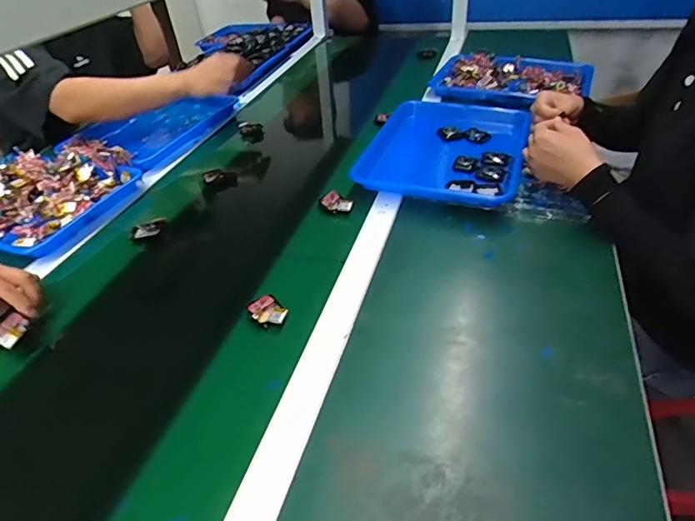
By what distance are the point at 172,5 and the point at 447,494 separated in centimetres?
216.7

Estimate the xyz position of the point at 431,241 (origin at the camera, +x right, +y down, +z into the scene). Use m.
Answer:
(0.114, -0.026, 0.655)

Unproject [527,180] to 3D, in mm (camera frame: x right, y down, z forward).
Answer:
(284, -127, 757)

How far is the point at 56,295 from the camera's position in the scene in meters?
0.648

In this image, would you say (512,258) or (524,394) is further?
(512,258)

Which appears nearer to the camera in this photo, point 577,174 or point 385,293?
point 385,293

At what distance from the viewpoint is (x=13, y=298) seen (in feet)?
1.853

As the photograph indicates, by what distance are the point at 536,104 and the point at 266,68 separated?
2.573 ft

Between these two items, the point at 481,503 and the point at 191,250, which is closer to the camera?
the point at 481,503

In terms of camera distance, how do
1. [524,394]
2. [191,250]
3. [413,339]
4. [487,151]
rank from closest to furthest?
[524,394]
[413,339]
[487,151]
[191,250]

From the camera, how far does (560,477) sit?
1.330 ft

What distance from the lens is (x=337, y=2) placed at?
164.9 centimetres

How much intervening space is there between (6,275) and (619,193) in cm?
77.9

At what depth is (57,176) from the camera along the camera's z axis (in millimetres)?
841

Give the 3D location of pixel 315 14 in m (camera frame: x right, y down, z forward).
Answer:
(-0.100, -0.768, 1.495)

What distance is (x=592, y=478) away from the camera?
15.71 inches

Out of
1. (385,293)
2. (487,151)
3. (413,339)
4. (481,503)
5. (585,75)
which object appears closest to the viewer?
(481,503)

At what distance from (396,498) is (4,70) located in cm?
104.1

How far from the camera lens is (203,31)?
2.149 metres

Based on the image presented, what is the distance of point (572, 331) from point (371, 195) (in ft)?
1.144

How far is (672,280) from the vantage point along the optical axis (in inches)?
21.92

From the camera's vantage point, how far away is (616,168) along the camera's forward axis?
1.153 metres

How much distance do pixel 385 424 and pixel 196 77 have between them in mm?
783
